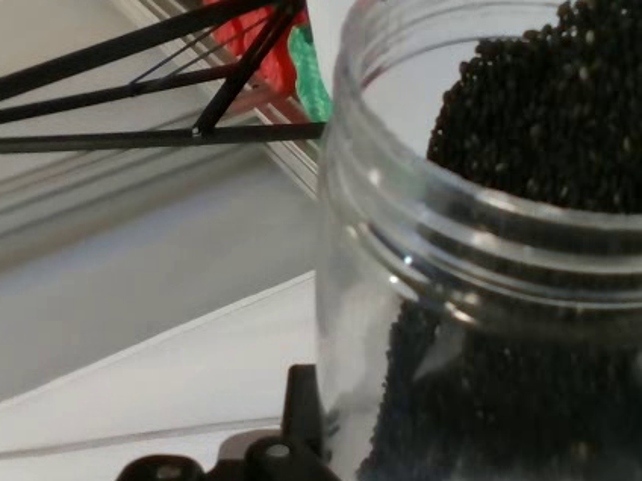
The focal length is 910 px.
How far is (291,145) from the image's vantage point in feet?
3.553

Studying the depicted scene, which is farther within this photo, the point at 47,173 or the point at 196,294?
the point at 47,173

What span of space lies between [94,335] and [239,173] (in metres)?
0.318

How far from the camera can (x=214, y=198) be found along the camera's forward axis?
1.141 m

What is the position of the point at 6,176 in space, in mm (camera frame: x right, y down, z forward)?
(-393, -81, 1136)

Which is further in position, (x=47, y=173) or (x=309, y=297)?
(x=47, y=173)

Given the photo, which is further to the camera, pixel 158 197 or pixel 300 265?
pixel 158 197

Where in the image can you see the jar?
(545, 263)

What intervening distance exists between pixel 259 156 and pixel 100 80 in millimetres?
320

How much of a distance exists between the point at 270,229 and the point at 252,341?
193 millimetres

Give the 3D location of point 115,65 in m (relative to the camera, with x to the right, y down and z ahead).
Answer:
(-0.309, -0.264, 1.375)

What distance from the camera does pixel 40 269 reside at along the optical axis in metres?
1.073

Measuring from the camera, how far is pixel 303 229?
1.054 m

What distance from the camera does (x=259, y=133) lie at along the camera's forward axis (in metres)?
0.849

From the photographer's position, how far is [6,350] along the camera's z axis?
3.161 feet

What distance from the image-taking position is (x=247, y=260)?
1.024 metres

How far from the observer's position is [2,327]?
995 mm

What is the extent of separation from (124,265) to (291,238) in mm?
197
